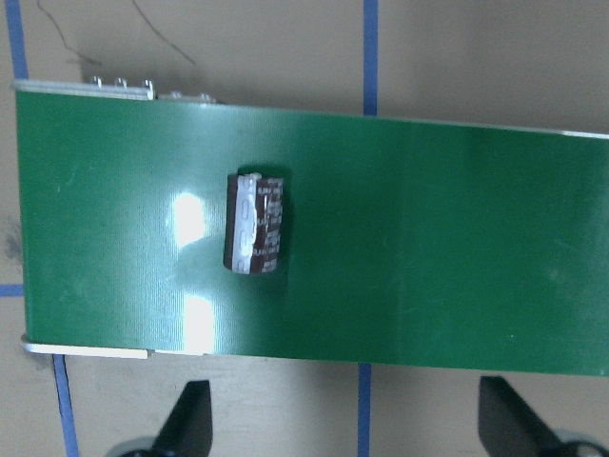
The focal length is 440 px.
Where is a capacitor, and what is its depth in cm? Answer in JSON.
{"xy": [254, 209], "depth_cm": 23.7}
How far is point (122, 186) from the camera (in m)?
0.252
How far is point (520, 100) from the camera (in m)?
0.315
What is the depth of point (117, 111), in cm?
24.4
